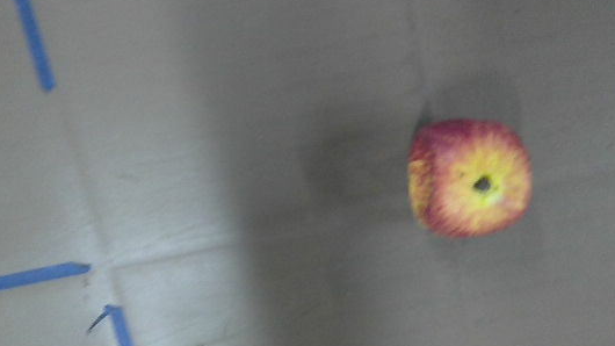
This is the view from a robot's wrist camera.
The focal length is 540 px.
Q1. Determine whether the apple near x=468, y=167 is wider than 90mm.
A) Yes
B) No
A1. B

